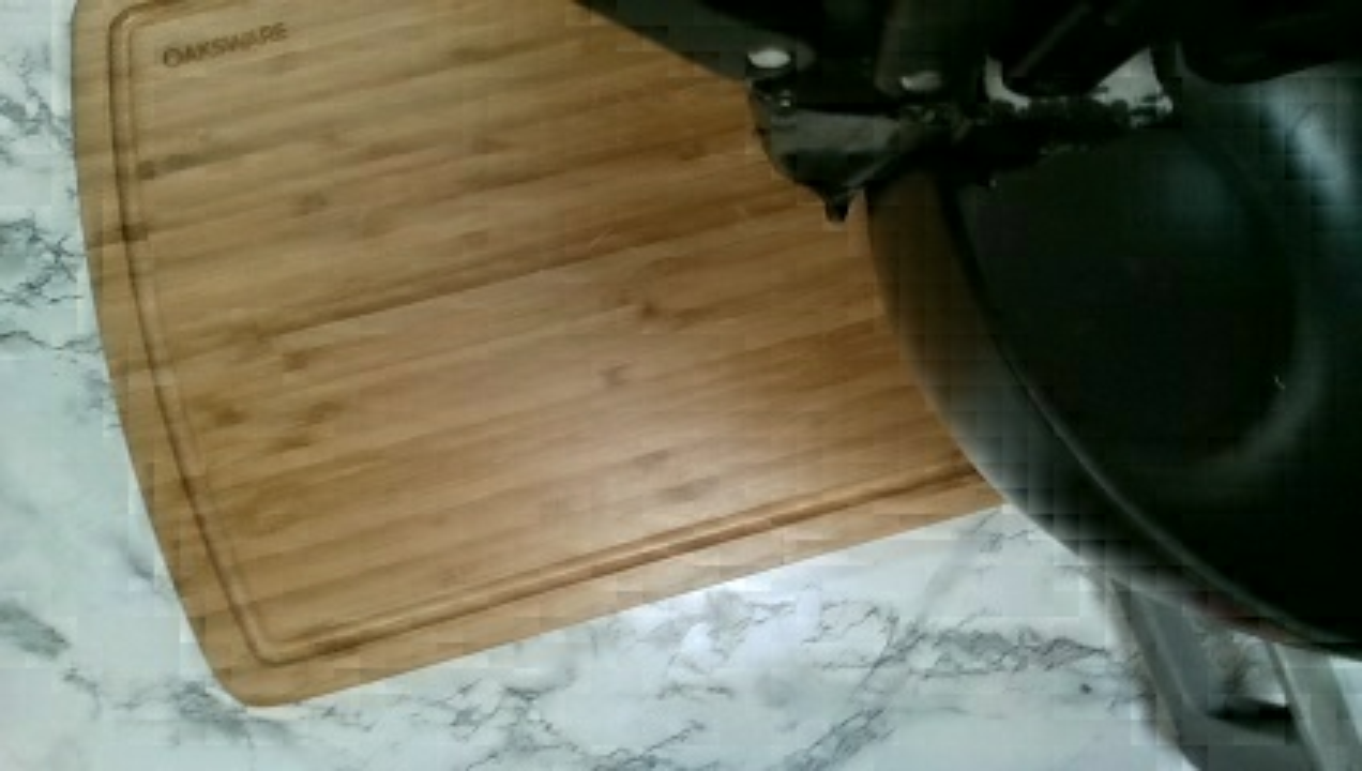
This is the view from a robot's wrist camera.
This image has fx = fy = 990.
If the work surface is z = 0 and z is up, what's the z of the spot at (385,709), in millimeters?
0 mm
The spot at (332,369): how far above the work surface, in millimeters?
19 mm
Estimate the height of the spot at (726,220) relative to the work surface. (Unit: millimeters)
19 mm
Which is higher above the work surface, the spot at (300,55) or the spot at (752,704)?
the spot at (300,55)
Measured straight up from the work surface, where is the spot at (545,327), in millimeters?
18 mm
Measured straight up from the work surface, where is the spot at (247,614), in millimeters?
15 mm
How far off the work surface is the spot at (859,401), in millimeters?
16 mm
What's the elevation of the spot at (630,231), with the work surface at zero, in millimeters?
18 mm
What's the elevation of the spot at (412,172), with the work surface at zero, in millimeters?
19 mm
